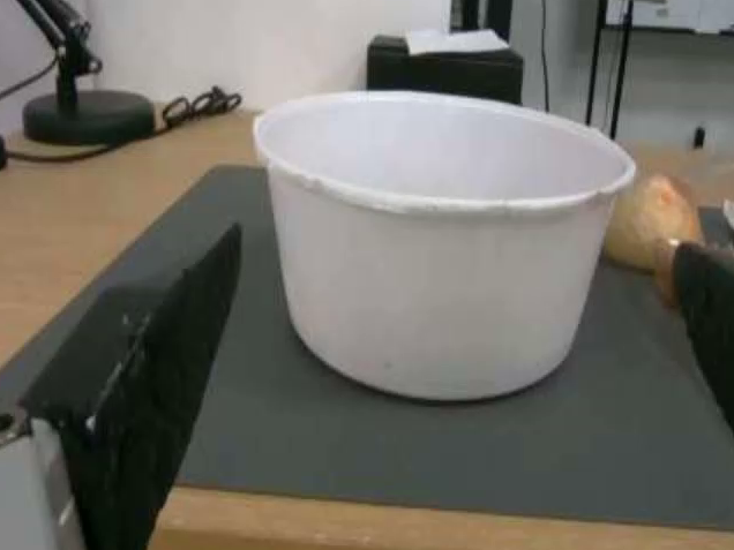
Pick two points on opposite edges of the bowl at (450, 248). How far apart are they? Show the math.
Physical size: about 16.7 cm
Edge pixels: (274, 223), (594, 270)
Size in the image = sqrt((594 - 274)^2 + (270 - 223)^2) = 323 px
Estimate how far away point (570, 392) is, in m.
0.299
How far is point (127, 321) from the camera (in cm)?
8.9
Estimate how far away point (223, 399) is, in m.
0.276
